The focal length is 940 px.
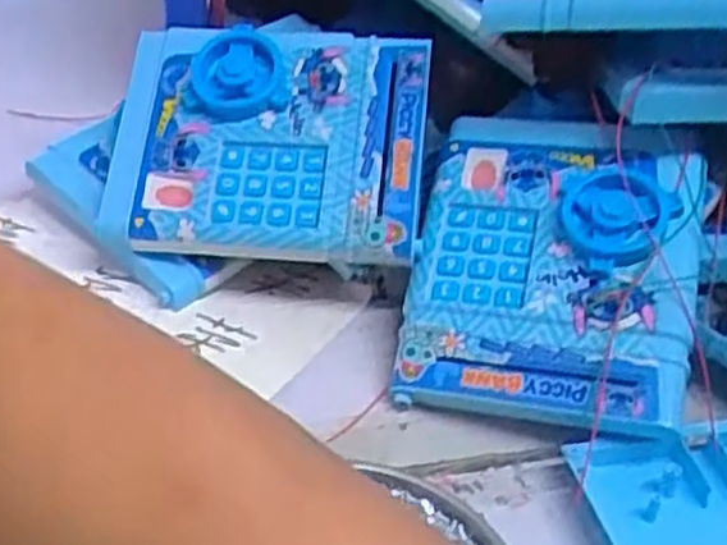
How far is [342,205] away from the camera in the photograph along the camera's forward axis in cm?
46.4

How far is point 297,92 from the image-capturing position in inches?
19.10

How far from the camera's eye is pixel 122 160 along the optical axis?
500 mm

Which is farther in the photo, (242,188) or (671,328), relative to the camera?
(242,188)

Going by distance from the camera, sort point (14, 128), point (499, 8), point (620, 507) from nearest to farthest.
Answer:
point (620, 507), point (499, 8), point (14, 128)

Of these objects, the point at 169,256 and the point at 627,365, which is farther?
the point at 169,256

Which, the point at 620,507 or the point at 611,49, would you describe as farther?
the point at 611,49

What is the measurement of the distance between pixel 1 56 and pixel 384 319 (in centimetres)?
46.9

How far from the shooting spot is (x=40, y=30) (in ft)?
2.461

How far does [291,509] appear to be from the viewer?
0.720 ft

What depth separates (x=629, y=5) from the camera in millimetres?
440

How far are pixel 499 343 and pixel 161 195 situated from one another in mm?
185

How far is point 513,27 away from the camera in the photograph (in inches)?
18.07

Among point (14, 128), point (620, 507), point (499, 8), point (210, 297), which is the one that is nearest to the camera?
point (620, 507)

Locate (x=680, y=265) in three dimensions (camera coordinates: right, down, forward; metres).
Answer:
(0.145, -0.003, 0.439)

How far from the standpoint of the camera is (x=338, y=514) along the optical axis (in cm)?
22.4

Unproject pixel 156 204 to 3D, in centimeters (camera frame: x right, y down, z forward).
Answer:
(-10.5, -3.5, 47.7)

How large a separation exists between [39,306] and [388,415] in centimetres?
22.6

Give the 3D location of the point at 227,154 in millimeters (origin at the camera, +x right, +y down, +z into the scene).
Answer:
(-69, -60, 476)

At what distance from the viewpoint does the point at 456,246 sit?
1.534ft

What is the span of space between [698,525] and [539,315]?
111 mm

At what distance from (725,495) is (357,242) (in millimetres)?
198

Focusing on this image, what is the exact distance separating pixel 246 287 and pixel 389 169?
0.335 feet
